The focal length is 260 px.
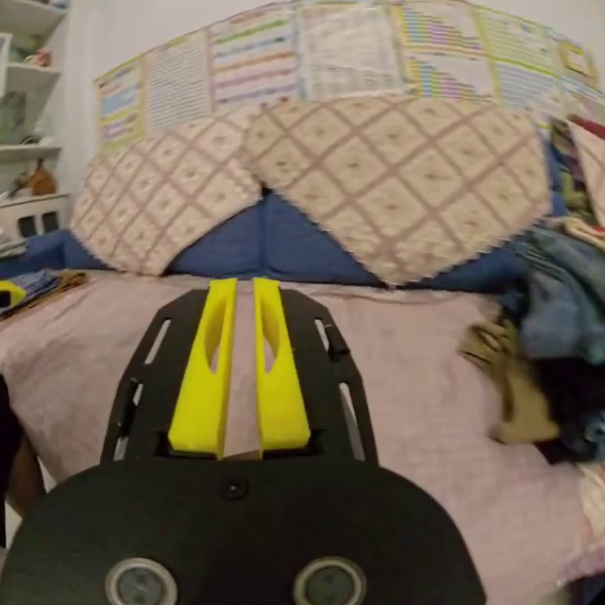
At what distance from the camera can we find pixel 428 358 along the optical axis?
1.293 feet

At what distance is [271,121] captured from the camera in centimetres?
67.3

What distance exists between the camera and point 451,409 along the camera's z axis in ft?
0.97

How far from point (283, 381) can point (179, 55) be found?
1524 mm

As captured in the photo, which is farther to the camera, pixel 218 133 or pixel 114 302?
pixel 218 133

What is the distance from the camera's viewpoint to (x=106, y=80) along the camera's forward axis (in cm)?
89.5

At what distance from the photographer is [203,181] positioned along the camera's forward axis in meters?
0.69

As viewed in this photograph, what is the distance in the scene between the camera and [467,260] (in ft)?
1.80

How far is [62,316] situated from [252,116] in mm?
801

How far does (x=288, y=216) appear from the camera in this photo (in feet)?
2.16

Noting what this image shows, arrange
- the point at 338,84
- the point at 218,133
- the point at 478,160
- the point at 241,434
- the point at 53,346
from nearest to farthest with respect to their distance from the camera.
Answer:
the point at 241,434 < the point at 53,346 < the point at 478,160 < the point at 218,133 < the point at 338,84

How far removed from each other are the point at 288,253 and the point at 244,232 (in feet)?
0.47

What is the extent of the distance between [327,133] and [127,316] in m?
0.68

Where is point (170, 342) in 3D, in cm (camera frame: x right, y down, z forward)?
(-4.3, 1.4, 7.9)

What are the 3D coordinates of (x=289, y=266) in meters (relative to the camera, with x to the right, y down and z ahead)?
(-0.033, -0.093, 0.684)

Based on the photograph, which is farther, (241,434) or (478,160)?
(478,160)

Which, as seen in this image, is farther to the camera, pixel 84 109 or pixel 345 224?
pixel 84 109

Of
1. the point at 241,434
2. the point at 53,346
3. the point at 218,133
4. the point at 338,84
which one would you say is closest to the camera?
the point at 241,434

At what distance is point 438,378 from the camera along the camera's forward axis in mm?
348

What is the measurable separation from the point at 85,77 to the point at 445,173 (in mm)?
1962

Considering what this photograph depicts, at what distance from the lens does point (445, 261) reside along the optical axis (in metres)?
0.56

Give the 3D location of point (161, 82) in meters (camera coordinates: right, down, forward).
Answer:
(-0.646, -1.088, 0.891)

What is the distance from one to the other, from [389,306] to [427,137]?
0.44 m
